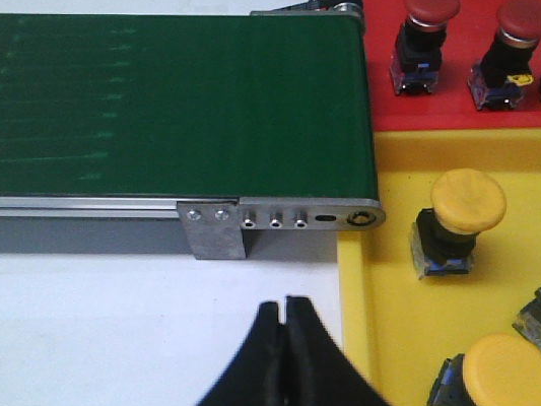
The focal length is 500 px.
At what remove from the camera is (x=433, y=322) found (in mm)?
301

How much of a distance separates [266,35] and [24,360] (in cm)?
25.2

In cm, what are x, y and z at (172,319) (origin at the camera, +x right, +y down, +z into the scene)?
(-6.1, 7.2, 31.0)

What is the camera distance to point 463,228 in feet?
0.834

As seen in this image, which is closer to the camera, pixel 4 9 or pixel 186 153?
pixel 186 153

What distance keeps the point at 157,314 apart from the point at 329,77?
183 millimetres

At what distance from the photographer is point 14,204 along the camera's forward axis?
27.6 centimetres

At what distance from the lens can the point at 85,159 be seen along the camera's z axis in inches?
11.24

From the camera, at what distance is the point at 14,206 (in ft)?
0.909

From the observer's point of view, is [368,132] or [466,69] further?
[466,69]

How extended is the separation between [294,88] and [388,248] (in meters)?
0.120

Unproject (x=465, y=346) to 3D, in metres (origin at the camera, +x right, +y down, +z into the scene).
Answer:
(0.115, 0.084, 0.293)

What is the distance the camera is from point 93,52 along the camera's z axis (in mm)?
331

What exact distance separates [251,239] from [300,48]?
13.1 centimetres

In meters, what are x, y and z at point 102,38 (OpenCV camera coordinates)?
(-0.112, -0.110, 0.338)

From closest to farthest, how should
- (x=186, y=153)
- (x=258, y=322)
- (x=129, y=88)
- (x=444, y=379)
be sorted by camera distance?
1. (x=258, y=322)
2. (x=444, y=379)
3. (x=186, y=153)
4. (x=129, y=88)

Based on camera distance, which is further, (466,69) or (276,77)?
(466,69)

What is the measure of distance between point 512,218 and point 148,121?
0.246m

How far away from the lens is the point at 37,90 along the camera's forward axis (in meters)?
0.314

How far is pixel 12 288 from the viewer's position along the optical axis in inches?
12.73

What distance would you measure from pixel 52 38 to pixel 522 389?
0.339 meters

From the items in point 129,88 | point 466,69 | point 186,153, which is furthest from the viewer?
point 466,69

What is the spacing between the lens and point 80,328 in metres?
0.309
